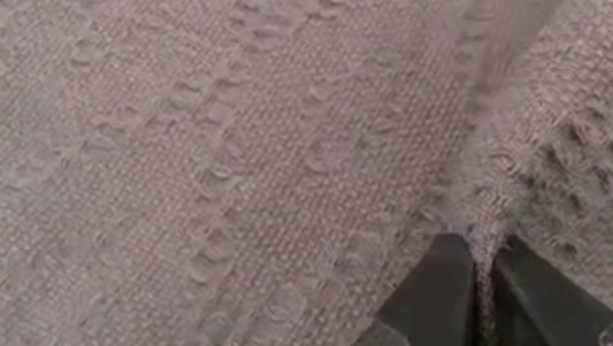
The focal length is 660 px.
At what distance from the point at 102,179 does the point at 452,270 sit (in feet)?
0.327

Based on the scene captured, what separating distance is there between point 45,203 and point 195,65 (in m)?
0.047

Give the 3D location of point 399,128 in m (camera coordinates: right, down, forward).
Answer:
(0.024, -0.011, 0.161)

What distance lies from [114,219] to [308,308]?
1.92 inches

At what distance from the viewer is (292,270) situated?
5.87 inches

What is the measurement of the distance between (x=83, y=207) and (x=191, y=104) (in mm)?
34

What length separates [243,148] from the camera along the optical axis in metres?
0.162

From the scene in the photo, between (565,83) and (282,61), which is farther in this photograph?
(282,61)

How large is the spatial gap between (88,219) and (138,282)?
0.020m

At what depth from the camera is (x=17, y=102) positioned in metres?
0.173

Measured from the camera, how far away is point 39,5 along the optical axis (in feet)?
0.607

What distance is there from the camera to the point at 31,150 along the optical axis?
6.57 inches

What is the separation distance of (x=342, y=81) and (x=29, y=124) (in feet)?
0.249

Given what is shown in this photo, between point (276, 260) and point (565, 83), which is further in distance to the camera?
point (276, 260)

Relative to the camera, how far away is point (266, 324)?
145 mm

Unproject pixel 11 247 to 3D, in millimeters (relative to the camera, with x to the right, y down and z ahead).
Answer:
(-63, 16, 157)

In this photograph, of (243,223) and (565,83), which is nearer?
(565,83)

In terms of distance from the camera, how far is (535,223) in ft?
0.343

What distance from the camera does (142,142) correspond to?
0.165 metres

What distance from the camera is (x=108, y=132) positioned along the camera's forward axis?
16.7cm

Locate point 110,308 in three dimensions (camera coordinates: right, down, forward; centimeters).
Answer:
(-4.1, 2.9, 14.9)
